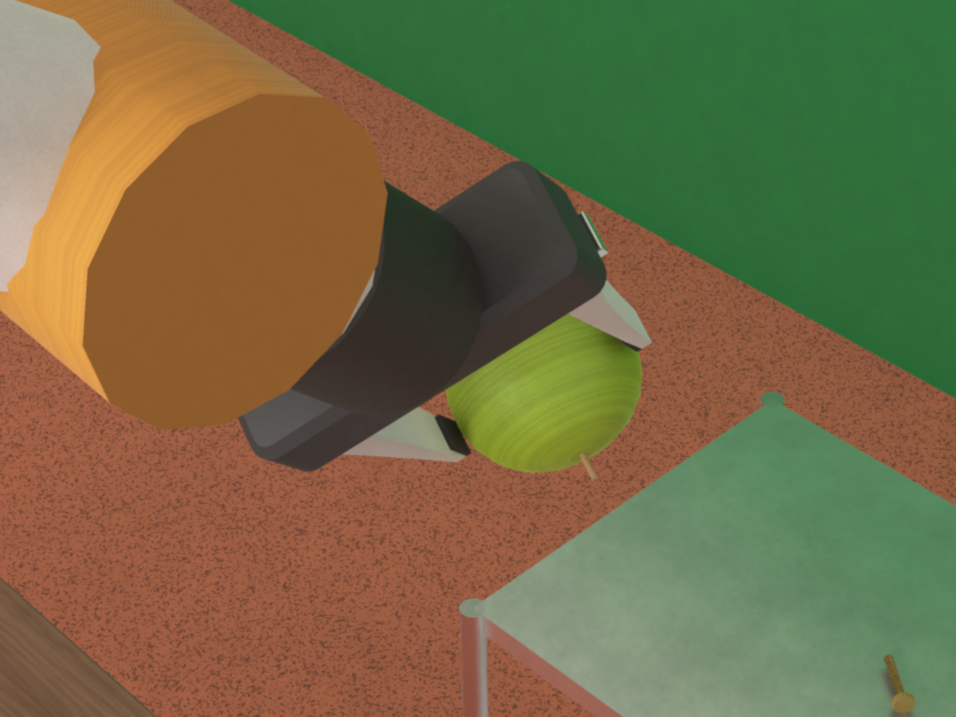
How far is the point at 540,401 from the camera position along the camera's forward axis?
724 millimetres

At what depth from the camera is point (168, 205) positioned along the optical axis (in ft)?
1.500

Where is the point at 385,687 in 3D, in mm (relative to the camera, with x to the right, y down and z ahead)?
(-101, 359, 2391)

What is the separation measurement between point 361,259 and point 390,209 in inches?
2.68

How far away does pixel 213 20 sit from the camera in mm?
3542

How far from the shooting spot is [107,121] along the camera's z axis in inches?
18.11

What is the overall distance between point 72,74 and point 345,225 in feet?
0.233

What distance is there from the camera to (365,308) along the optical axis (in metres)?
0.559

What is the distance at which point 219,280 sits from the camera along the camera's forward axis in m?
0.478

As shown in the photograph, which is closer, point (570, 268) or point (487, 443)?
point (570, 268)

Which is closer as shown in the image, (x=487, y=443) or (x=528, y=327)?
(x=528, y=327)

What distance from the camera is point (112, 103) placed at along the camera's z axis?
46.2 centimetres

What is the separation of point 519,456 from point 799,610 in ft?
2.426

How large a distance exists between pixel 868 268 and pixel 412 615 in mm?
757

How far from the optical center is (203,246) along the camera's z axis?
0.470m

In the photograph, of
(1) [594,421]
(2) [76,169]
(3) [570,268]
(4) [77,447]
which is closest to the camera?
(2) [76,169]

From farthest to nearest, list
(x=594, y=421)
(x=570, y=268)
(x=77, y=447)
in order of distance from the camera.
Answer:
(x=77, y=447)
(x=594, y=421)
(x=570, y=268)

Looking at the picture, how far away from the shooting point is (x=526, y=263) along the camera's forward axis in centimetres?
62.1

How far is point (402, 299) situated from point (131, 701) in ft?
2.067

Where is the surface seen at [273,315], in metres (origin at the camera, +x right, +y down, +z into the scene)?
(-0.046, -0.010, 0.495)

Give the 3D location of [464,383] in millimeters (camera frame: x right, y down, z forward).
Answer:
(-4, 8, 736)

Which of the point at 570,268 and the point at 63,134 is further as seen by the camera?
the point at 570,268

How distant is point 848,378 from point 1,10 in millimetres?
2407
